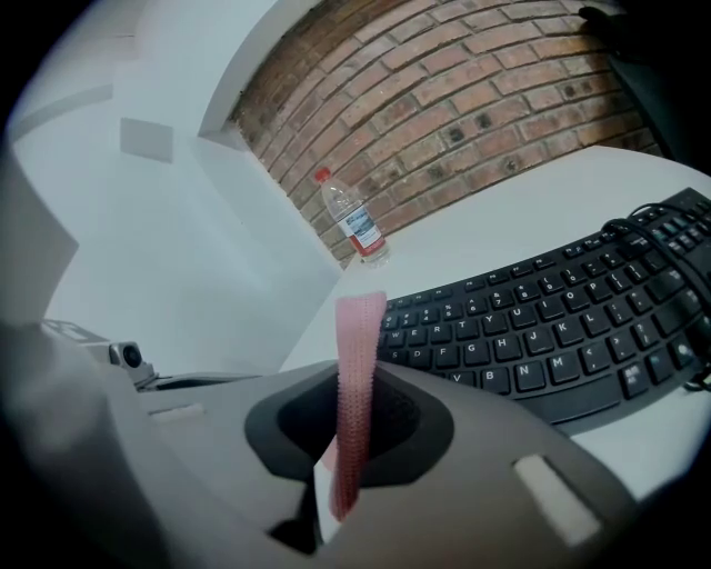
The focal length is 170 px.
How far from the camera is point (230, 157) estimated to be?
411mm

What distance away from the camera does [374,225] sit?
1.082 ft

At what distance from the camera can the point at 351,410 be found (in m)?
0.077

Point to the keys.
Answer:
(540, 342)

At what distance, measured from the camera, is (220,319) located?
0.359 metres

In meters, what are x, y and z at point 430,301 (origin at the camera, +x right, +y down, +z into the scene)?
(0.071, 0.020, 0.151)

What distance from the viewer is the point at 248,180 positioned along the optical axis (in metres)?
0.451

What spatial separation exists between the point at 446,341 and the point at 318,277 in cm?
50.4

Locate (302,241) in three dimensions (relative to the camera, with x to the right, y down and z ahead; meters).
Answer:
(-0.182, -0.136, 0.559)

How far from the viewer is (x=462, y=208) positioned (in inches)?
12.90

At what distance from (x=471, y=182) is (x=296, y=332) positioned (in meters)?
0.626

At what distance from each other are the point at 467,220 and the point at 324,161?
1.346 feet

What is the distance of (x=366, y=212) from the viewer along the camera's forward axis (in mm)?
317

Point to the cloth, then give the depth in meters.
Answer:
(358, 356), 0.082 meters

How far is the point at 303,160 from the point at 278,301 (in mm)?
436

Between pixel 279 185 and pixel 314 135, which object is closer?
pixel 314 135

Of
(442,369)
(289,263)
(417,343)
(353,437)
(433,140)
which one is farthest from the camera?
(289,263)

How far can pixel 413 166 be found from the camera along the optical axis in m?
0.363

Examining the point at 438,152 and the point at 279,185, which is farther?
the point at 279,185
